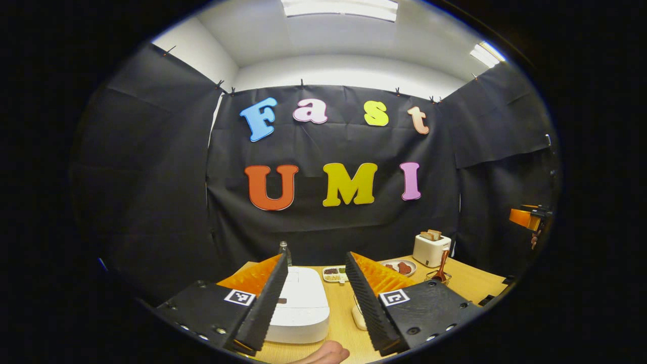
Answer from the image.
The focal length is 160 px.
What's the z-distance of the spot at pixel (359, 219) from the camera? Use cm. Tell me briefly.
Roughly 90.8 cm from the viewpoint.

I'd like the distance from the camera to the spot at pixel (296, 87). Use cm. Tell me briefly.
92.3 cm, roughly.

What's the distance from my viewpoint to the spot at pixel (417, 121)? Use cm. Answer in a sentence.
Its depth is about 94.7 cm.

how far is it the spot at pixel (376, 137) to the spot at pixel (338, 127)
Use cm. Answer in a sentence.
The distance is about 24.3 cm.

